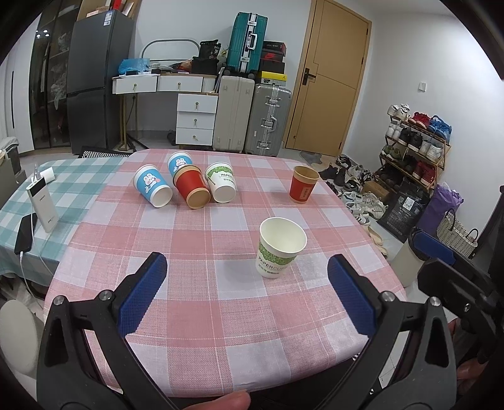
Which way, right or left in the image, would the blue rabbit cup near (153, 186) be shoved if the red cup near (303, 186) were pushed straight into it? Left.
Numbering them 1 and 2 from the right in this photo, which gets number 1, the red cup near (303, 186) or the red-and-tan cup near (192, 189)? The red cup.
